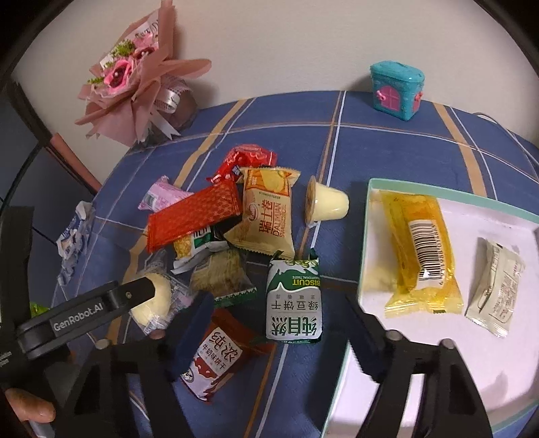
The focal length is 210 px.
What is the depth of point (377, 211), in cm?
18.3
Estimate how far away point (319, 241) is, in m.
0.192
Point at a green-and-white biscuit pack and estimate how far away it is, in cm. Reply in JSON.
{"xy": [295, 300], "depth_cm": 14.5}
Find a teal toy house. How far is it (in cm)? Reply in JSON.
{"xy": [396, 89], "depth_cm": 21.0}
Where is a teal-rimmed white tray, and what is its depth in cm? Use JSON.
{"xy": [366, 236], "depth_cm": 15.0}
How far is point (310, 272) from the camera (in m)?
0.156
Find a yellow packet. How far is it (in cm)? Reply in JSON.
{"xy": [421, 256], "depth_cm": 11.2}
